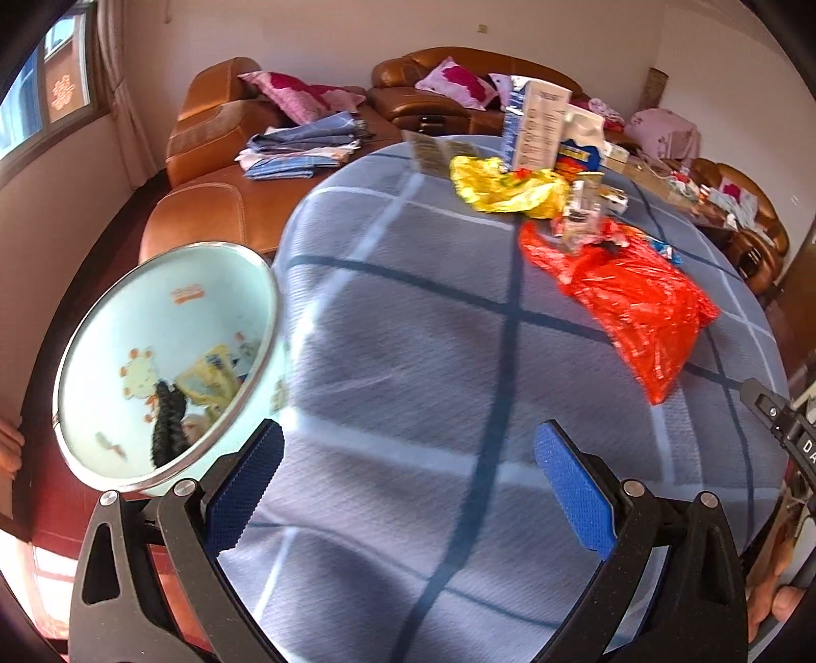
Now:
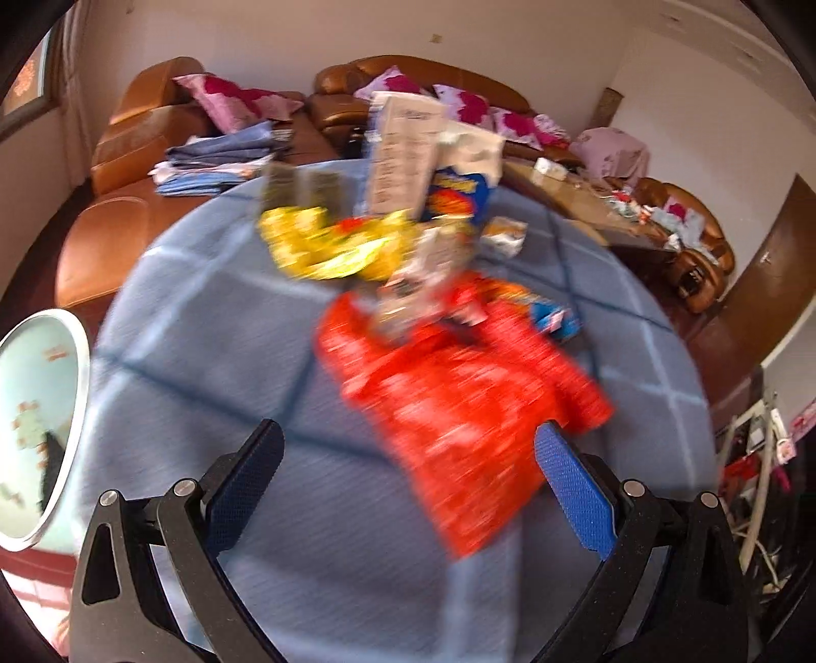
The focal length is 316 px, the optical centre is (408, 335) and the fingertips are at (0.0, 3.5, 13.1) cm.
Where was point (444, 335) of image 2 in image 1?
[608, 252]
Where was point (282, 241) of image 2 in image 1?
[469, 182]
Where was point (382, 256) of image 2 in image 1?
[551, 196]
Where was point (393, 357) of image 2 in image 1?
[586, 259]
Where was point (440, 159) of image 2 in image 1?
[564, 133]
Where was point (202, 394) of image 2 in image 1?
[439, 286]
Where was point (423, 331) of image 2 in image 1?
[594, 248]
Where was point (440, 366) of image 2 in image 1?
[617, 267]
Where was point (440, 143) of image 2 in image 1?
[565, 120]
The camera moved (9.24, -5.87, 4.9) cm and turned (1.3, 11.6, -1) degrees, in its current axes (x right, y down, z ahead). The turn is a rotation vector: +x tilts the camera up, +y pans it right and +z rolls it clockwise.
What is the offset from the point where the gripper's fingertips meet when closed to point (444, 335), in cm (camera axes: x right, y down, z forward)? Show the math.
Match in image 1: (608, 252)
Lens distortion: too large to triangulate
Estimated depth ≈ 18.8 cm
Right of the camera = (x - centre x) * depth / focal length = (444 - 408) * 18.8 / 316 = 2.1 cm
Down from the camera = (y - centre y) * depth / focal length = (335 - 335) * 18.8 / 316 = 0.0 cm
From the fingertips = (right, down, depth) - fingertips = (2.1, 0.0, 18.8) - (0.0, 3.5, 13.1) = (2.1, -3.5, 5.7) cm
Between the fingers? no
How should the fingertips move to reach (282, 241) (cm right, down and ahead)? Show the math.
Match in image 1: (469, 182)
Lens distortion: too large to triangulate
Estimated depth ≈ 20.3 cm
Right of the camera ≈ -8.9 cm
Down from the camera ≈ -6.6 cm
From the fingertips = (right, down, depth) - fingertips = (-8.9, -6.6, 20.3) - (0.0, 3.5, 13.1) = (-8.9, -10.1, 7.2) cm
Between the fingers? no
